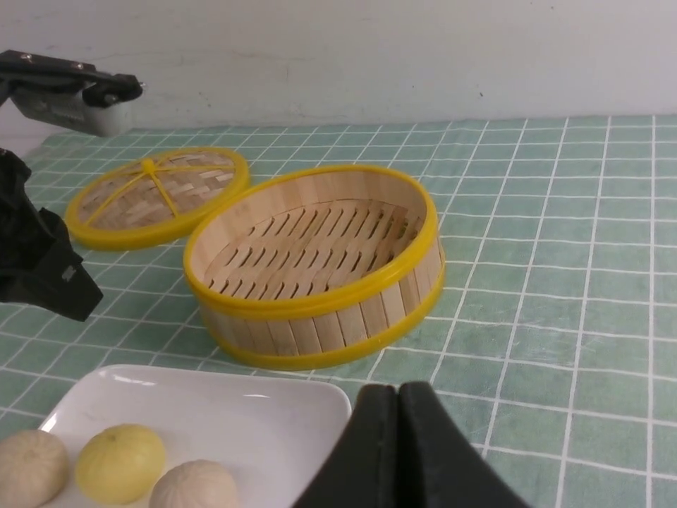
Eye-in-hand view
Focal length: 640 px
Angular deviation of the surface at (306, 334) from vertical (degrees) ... 4
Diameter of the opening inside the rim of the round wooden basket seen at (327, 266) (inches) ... 8.6
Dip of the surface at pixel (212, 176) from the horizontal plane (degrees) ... 10
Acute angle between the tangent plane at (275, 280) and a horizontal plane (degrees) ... 6
